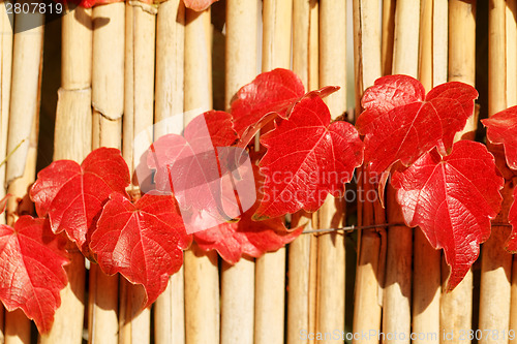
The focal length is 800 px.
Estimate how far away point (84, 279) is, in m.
0.504
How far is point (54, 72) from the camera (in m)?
0.551
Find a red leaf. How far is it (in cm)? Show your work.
Pixel: (452, 201)
Edge pixels: (454, 144), (457, 284)
Span in the image = sqrt((457 - 454)^2 + (284 - 144)^2) = 140 px
Real span: about 8.0 cm
Distance from the camera = focal length * real span / span in the image = 800 * 8.0 / 140 = 45.7 cm
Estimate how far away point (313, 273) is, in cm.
50.2
